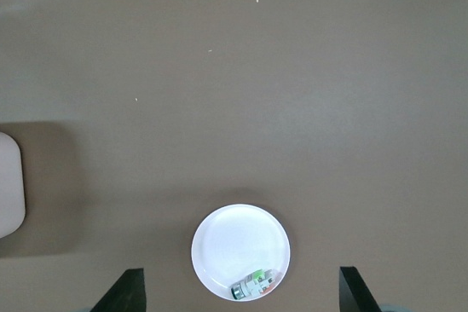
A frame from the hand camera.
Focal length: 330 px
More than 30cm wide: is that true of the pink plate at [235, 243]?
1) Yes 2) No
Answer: 2
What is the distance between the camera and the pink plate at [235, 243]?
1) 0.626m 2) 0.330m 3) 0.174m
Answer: 1
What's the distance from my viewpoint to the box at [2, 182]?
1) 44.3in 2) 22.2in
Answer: 2
